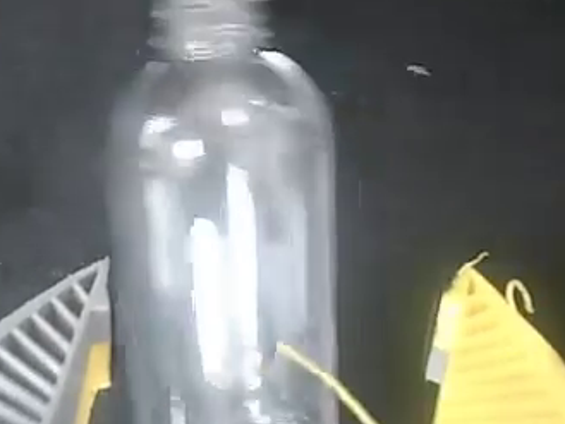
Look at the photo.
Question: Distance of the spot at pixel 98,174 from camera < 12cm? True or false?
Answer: false

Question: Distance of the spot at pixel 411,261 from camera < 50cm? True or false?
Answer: true

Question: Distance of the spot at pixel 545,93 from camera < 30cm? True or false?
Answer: true

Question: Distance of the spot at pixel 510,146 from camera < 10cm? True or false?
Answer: false

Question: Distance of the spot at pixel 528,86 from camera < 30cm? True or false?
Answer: true

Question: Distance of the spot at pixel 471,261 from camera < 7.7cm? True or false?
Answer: false

